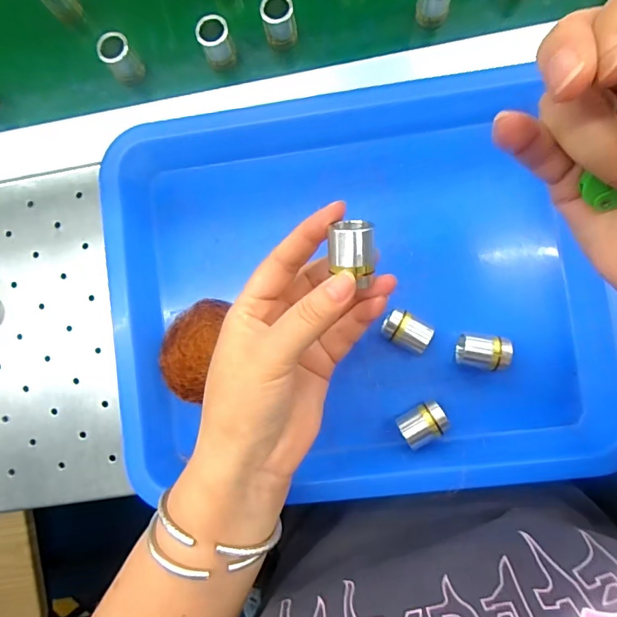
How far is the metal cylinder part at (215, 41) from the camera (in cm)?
32.4
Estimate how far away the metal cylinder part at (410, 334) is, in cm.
29.7
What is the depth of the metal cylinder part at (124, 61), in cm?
33.1
